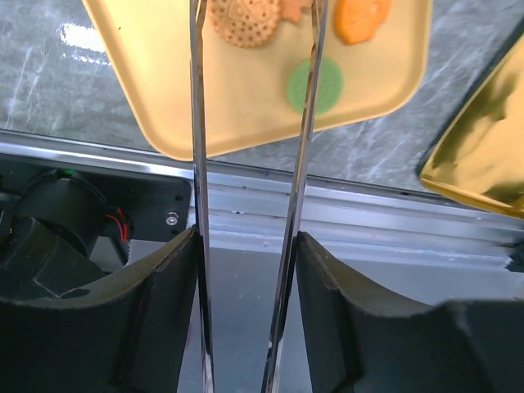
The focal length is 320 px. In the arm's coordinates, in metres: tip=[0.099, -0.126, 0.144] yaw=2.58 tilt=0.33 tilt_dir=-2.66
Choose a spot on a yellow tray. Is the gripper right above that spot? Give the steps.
Yellow tray: pixel (246, 106)
Spot straight below the gripper: (226, 127)
Offset right in the image ≈ 0.015 m
Offset up in the image ≈ 0.017 m
Image right, in the arm's axes = (cos(yaw), sin(yaw)) = (cos(2.58), sin(2.58)) = (-0.846, 0.533)
Image up, in the arm's axes = (-sin(yaw), cos(yaw)) = (-0.533, -0.846)
Move = offset right × image right + offset up × image up = 0.015 × (-0.846, 0.533) + 0.017 × (-0.533, -0.846) = (-0.022, -0.006) m
Goal = tip + move = (0.099, -0.126) + (-0.022, -0.006) = (0.077, -0.132) m
Length of the move = √((-0.022)² + (-0.006)²) = 0.023 m
Lined up (within 0.02 m)? 0.023 ≥ 0.02, so no
